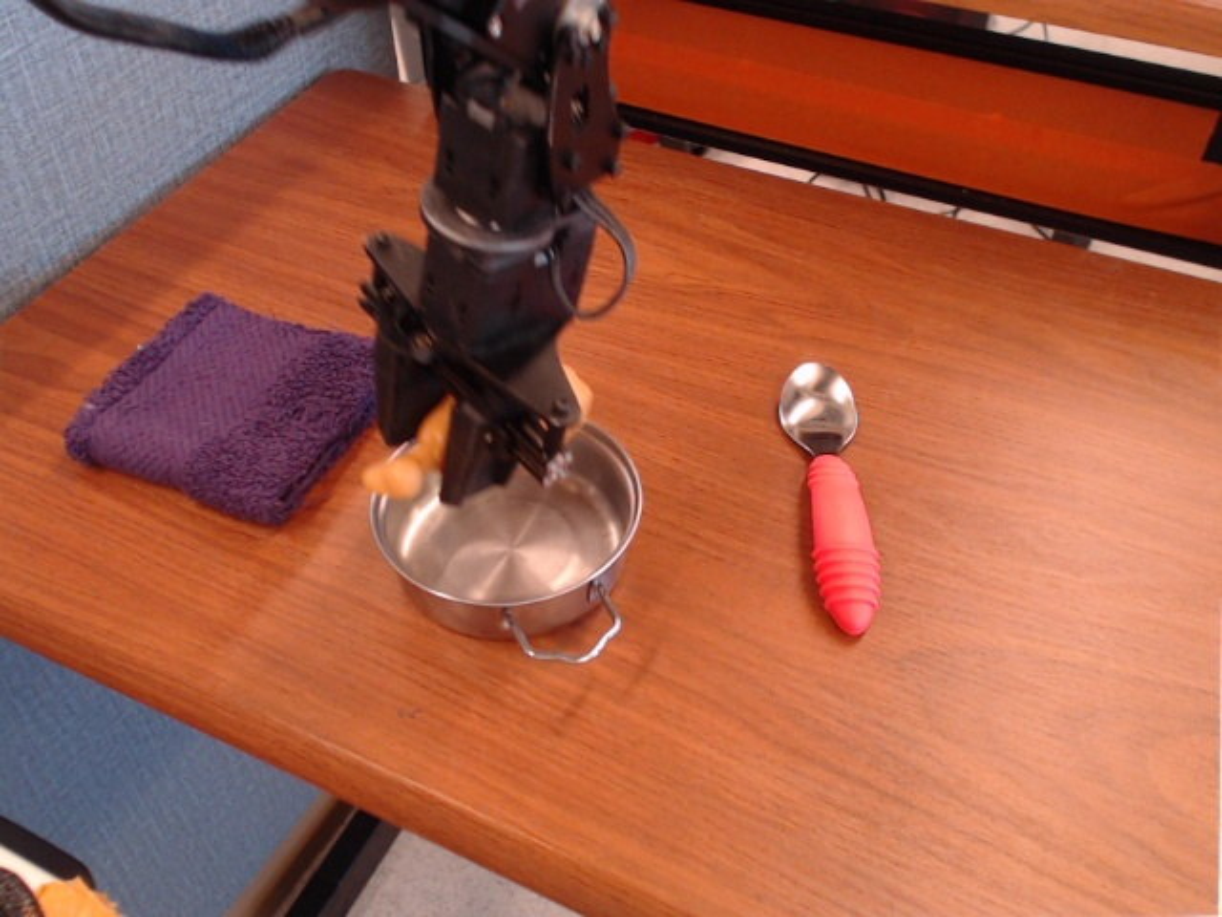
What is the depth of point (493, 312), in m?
0.349
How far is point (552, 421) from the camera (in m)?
0.344
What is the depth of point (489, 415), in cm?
36.0
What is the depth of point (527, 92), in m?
0.315
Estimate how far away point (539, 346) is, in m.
0.365
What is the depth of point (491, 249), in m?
0.325
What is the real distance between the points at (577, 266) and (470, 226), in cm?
4.9
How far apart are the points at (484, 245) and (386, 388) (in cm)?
8.9
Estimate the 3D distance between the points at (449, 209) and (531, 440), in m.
0.076
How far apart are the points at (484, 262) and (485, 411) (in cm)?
5.1
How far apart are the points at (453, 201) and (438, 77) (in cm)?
3.4
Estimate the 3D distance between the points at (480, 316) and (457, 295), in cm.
0.9
